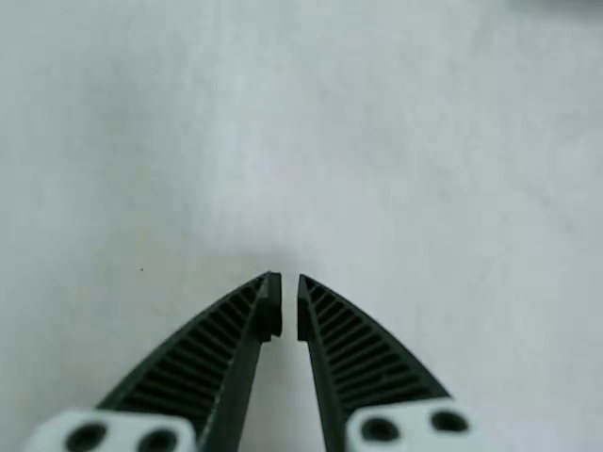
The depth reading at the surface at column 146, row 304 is 6.0 inches.
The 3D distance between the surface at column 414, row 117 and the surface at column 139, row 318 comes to 4.6 inches.
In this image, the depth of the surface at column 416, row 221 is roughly 5.4 inches.
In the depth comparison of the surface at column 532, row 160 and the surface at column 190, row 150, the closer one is the surface at column 532, row 160.
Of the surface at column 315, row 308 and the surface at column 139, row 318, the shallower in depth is the surface at column 315, row 308.
